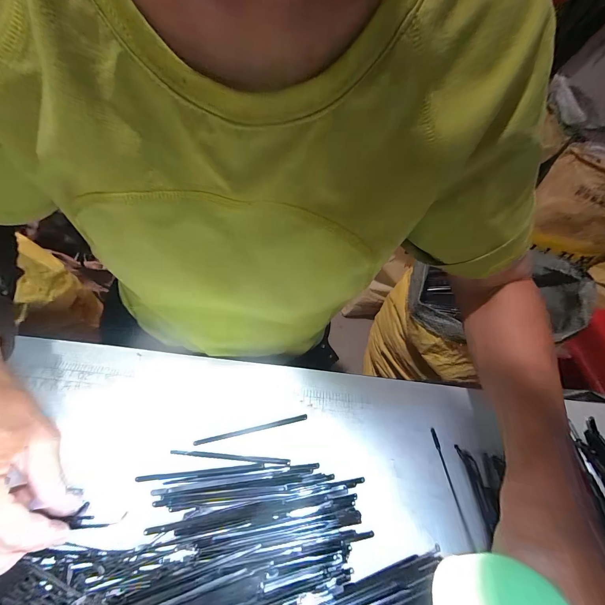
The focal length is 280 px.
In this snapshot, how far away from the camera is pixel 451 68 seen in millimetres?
152

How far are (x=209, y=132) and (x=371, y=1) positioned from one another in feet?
0.32

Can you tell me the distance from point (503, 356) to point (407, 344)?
1.492 feet

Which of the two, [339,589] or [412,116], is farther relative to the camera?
[339,589]

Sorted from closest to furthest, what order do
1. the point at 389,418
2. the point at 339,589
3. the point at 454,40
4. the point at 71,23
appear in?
the point at 71,23 → the point at 454,40 → the point at 339,589 → the point at 389,418

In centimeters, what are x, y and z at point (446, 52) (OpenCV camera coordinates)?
(7.5, -13.1, 14.8)

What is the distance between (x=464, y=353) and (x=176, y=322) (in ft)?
1.69

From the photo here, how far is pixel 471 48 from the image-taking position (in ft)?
0.48

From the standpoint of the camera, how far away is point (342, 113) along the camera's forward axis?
0.517 ft

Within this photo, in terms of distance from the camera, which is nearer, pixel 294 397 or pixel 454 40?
pixel 454 40

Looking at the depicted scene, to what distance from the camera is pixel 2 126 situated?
143mm

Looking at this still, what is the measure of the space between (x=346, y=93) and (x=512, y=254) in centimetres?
18.8

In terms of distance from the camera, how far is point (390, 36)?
0.14 m

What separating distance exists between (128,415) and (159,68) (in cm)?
26.0

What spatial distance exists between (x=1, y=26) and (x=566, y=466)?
35.5 cm

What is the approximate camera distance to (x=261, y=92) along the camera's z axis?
0.477 feet

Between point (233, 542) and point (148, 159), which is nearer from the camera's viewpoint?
point (148, 159)

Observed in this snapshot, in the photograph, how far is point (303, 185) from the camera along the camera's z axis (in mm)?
179

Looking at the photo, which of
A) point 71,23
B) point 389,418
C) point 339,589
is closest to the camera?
point 71,23

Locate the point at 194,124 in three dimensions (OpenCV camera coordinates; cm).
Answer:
(-5.7, -9.4, 15.0)

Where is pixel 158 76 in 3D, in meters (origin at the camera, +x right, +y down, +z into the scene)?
(-0.068, -0.107, 0.135)

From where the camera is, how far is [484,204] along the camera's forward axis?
0.20m

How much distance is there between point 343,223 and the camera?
18.9 centimetres
